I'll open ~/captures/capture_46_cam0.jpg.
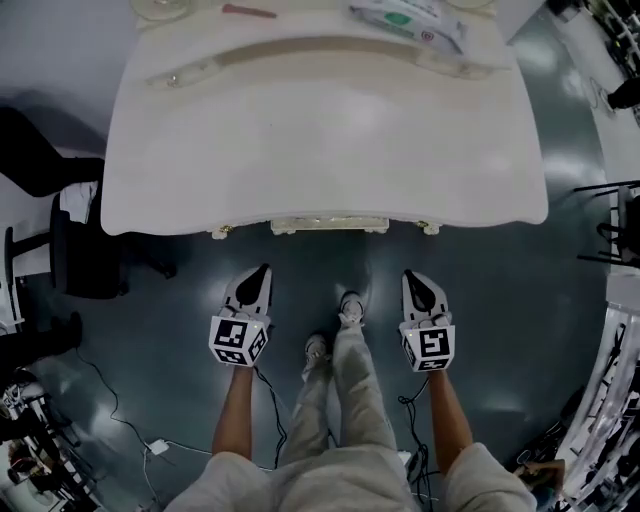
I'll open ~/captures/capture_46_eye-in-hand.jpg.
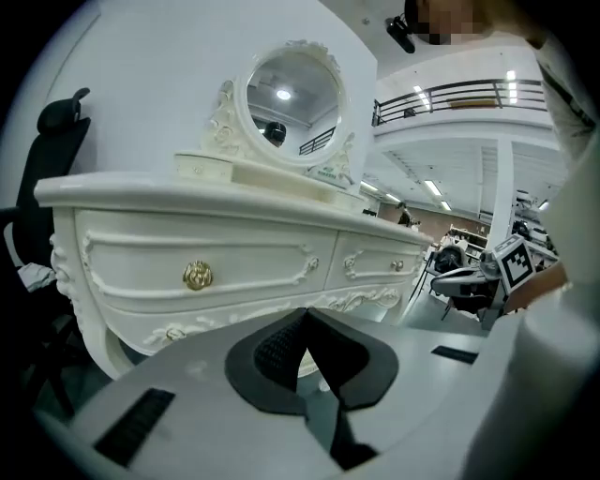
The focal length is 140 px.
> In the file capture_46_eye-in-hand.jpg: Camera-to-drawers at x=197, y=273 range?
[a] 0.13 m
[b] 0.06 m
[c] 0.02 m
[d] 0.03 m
a
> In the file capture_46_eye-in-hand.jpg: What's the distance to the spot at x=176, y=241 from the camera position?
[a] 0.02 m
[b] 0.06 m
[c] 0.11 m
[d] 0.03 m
c
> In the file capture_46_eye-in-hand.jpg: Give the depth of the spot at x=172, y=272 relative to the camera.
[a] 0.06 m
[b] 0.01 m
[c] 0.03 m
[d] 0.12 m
d
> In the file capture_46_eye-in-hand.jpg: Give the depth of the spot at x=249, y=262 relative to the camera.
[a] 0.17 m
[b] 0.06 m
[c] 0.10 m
a
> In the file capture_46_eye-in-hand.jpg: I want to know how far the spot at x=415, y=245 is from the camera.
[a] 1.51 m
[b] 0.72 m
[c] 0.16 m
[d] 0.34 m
d
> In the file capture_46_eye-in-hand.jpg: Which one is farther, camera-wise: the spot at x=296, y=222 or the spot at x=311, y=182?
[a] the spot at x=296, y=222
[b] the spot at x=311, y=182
b
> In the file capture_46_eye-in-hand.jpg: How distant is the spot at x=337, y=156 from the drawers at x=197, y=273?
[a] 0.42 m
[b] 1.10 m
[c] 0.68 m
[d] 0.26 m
c
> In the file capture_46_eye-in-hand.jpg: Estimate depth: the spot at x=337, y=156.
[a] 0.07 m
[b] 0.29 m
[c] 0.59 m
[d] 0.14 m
c
